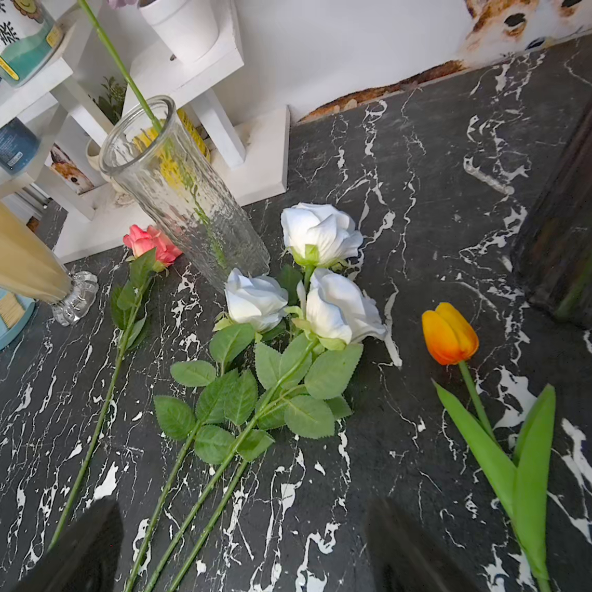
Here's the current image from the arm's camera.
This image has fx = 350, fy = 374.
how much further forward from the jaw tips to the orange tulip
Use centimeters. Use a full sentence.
The fingertips would draw level with the orange tulip after a forward move of 16.8 centimetres.
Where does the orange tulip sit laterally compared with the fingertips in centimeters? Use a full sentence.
Compared with the fingertips, the orange tulip sits off to the side by 15.3 centimetres right.
